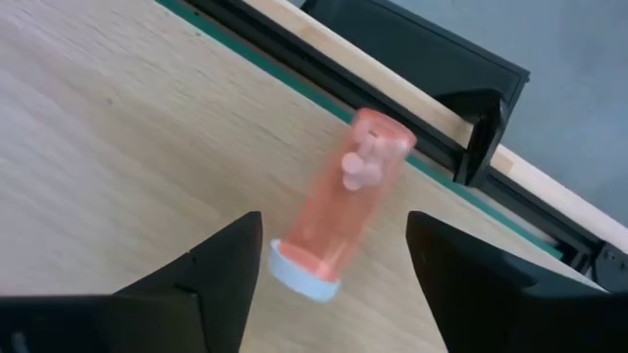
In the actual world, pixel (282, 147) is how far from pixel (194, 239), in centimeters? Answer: It comes to 4.8 centimeters.
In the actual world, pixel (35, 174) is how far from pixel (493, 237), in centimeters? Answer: It comes to 17.6 centimeters.
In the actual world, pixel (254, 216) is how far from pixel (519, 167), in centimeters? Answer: It comes to 27.4 centimeters.
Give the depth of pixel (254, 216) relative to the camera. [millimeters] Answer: The depth is 101 millimeters.
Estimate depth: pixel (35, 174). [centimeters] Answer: Close to 11.3 centimeters.
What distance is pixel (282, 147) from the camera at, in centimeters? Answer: 11.9 centimeters from the camera.
